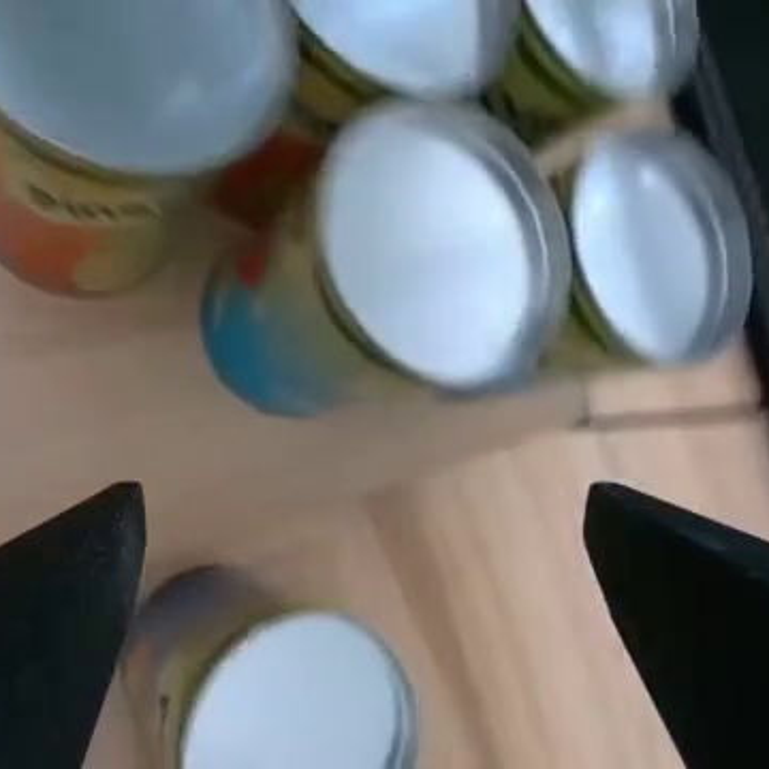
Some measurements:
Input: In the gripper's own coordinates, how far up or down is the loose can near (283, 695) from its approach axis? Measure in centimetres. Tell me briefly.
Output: Move 9.0 cm down.
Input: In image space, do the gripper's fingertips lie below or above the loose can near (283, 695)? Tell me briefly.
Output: In the picture, the gripper's fingertips are above the loose can near (283, 695).
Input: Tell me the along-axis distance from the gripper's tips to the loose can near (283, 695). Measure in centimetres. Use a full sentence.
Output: Depth-wise, along the approach, the loose can near (283, 695) lies in front of the fingers by 5.2 cm.
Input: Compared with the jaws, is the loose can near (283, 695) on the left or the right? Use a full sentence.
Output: The side of the gripper that the loose can near (283, 695) is on is the left.
